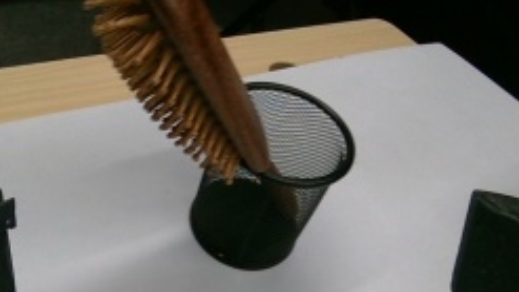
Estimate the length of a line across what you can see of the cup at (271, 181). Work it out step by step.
Real size ~ 12.9 cm
Opposite edges: (230, 265), (314, 96)
Size in the image = sqrt((314 - 230)**2 + (265 - 96)**2) = 189 px
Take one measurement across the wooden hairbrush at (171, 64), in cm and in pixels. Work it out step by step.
Real size ~ 4.0 cm
Opposite edges: (128, 86), (220, 40)
Size in the image = sqrt((220 - 128)**2 + (86 - 40)**2) = 103 px
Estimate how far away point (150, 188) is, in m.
0.356
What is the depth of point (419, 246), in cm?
37.3
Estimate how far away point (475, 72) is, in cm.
58.2
